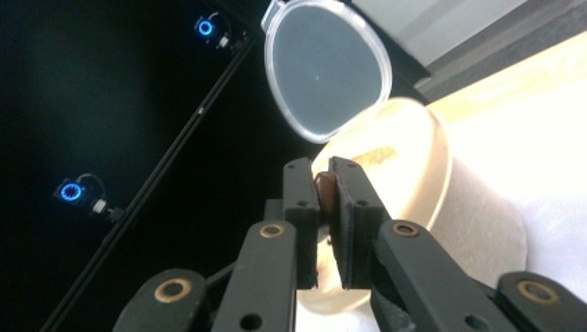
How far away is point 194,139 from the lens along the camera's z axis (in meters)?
1.274

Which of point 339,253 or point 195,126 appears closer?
point 339,253

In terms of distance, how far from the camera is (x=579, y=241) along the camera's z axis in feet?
0.738

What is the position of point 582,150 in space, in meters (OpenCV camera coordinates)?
(0.252, -0.013, 0.260)

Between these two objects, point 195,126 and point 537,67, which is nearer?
point 537,67

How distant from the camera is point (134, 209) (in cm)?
112.8

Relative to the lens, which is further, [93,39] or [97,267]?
[93,39]

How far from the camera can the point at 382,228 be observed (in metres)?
0.072

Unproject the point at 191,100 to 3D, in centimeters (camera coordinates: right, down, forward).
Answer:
(-43.7, -28.2, 129.9)

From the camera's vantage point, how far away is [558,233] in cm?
23.9

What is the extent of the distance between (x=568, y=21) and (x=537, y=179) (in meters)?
1.552

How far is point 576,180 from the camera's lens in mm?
250

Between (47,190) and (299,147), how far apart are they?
1.011 metres

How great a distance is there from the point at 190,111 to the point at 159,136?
167 millimetres

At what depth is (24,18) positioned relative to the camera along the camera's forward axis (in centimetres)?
106.9

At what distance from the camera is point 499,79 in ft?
1.401

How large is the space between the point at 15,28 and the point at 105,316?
1056 mm
